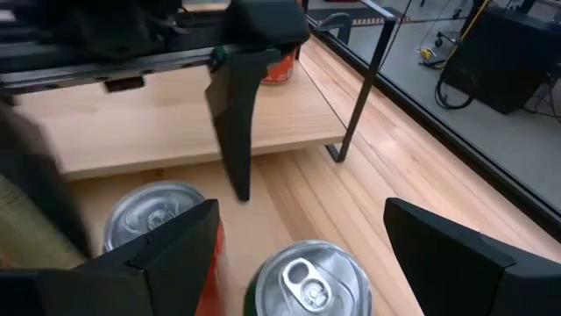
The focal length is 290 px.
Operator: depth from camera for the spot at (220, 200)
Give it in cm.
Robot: About 31.1 cm.
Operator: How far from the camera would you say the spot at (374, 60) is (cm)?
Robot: About 27.3 cm.
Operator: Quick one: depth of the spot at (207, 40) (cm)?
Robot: About 15.1 cm.
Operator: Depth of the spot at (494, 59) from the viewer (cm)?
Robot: About 188.4 cm.
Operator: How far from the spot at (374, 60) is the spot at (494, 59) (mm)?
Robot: About 2184 mm.
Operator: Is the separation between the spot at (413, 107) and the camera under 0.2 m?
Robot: No.
